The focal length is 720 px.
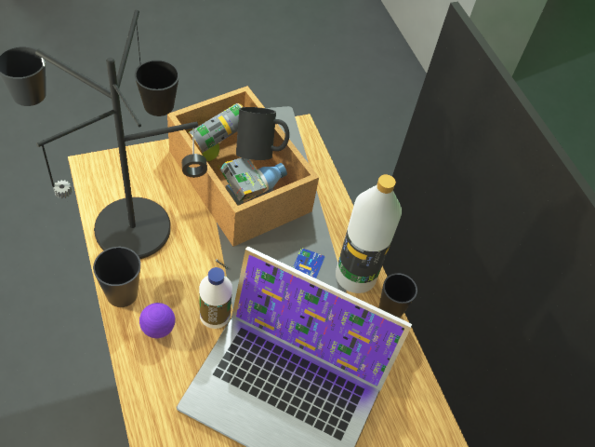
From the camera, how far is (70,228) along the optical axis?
7.754ft

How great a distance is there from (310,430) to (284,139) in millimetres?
585

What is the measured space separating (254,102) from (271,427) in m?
0.711

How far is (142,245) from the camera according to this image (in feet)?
4.823

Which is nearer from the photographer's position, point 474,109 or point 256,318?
point 256,318

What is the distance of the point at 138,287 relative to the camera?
1382mm

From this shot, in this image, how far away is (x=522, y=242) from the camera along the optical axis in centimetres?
155.7

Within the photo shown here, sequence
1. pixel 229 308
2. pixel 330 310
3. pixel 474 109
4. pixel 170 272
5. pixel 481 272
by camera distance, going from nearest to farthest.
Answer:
pixel 330 310, pixel 229 308, pixel 170 272, pixel 474 109, pixel 481 272

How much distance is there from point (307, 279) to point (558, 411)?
2.326ft

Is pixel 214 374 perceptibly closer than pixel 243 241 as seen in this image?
Yes

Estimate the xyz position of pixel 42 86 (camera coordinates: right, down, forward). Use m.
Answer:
(-0.445, -0.239, 1.248)

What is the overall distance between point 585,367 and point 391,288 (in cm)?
42.4

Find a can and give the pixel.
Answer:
(217,128)

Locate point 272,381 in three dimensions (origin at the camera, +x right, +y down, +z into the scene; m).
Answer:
(-0.046, 0.292, 1.328)

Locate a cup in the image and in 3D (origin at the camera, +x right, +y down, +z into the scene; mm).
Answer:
(399, 292), at (203, 138, 1429)

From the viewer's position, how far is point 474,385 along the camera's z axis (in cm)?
191.1

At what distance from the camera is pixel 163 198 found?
5.126 ft

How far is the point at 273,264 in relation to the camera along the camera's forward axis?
1261 millimetres

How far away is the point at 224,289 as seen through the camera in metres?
1.306

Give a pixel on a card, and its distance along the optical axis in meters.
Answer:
[309,263], 1.504 meters
